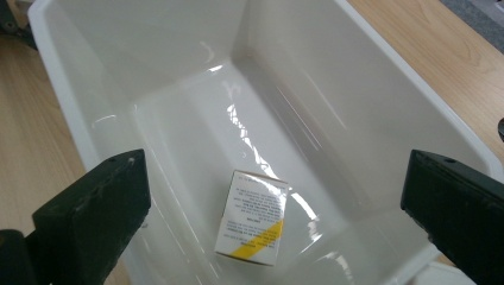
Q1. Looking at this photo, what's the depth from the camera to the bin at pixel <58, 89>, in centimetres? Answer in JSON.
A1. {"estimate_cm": 13.7}

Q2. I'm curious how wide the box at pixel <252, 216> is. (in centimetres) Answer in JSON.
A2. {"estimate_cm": 4.5}

